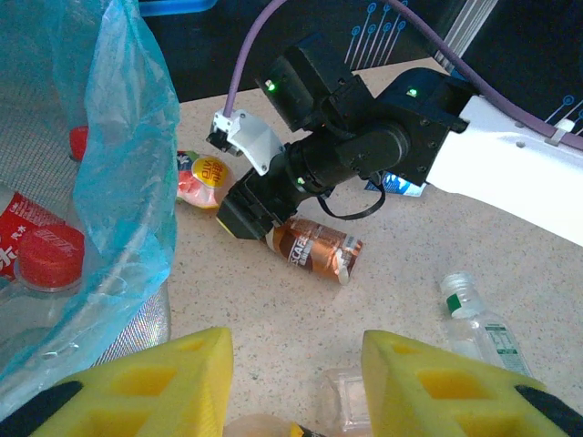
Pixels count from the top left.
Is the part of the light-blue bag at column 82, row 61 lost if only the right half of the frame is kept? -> yes
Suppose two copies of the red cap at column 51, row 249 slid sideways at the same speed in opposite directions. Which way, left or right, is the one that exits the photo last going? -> right
